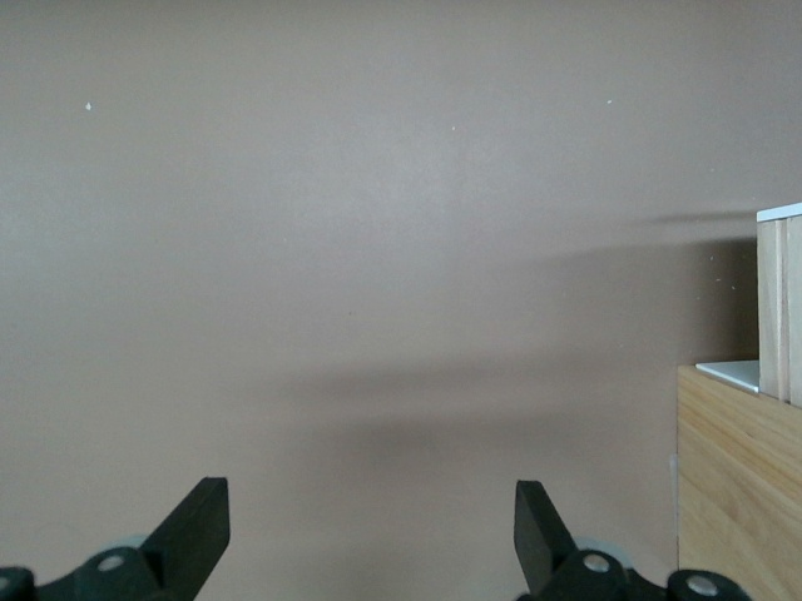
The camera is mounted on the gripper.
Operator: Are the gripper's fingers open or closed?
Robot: The gripper's fingers are open, with a wide gap between them.
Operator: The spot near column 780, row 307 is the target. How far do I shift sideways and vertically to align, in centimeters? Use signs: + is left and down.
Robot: (-32.5, -4.0)
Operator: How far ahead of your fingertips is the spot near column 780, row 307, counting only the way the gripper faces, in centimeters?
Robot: 24.5
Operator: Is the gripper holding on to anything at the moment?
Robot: No, nothing
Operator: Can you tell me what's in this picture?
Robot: Two black gripper fingers face a plain greyish-beige wall, with part of a light wood-grained piece of furniture or box on the right.
